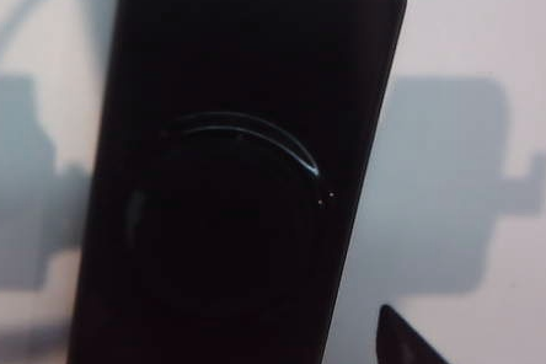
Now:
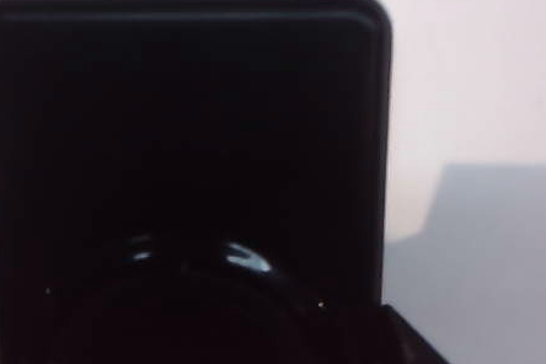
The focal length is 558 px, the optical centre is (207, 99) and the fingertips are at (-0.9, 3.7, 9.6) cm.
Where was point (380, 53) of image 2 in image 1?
[396, 16]
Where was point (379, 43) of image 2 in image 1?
[397, 9]
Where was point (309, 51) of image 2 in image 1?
[352, 6]
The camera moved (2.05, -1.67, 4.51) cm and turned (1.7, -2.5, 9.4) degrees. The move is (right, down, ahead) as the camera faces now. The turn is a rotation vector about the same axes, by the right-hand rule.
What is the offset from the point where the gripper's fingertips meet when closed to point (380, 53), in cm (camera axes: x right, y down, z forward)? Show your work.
Match in image 1: (396, 16)
Lens distortion: small
Corrected for the turn = (396, 16) rotated by (-1.7, 2.5, -9.4) degrees = (407, 0)
Shift in y = 0 − 53 = -53 px
Pixels from centre = 0 − 99 = -99 px
Depth = (focal length × move down − pixels from centre × move ahead) / shift = (558 × (-1.67) − (-99) × 4.51) / (-53) = (-931.86 − (-446.49)) / (-53) = -485.37 / (-53) = 9.2 cm
Right of the camera = (x − centre x) × depth / focal length = (380 − 207) × 9.2 / 558 = 2.9 cm
Down from the camera = (y − centre y) × depth / focal length = (53 − 99) × 9.2 / 558 = -0.8 cm
From the fingertips = (right, down, depth) − fingertips = (2.9, -0.8, 9.2) − (-0.9, 3.7, 9.6) = (3.8, -4.5, -0.4) cm
Would closing now pinch that exact spot? no
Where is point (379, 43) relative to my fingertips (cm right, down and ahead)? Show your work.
Match in image 1: (397, 9)
Lens distortion: small
Corrected for the turn = (397, 9) rotated by (-1.7, 2.5, -9.4) degrees = (407, -7)
Shift in y = -7 − 43 = -50 px
Pixels from centre = -7 − 99 = -106 px
Depth = (focal length × move down − pixels from centre × move ahead) / shift = (558 × (-1.67) − (-106) × 4.51) / (-50) = (-931.86 − (-478.06)) / (-50) = -453.8 / (-50) = 9.1 cm
Right of the camera = (x − centre x) × depth / focal length = (379 − 207) × 9.1 / 558 = 2.8 cm
Down from the camera = (y − centre y) × depth / focal length = (43 − 99) × 9.1 / 558 = -0.9 cm
From the fingertips = (right, down, depth) − fingertips = (2.8, -0.9, 9.1) − (-0.9, 3.7, 9.6) = (3.7, -4.6, -0.5) cm
Would closing now pinch that exact spot? no
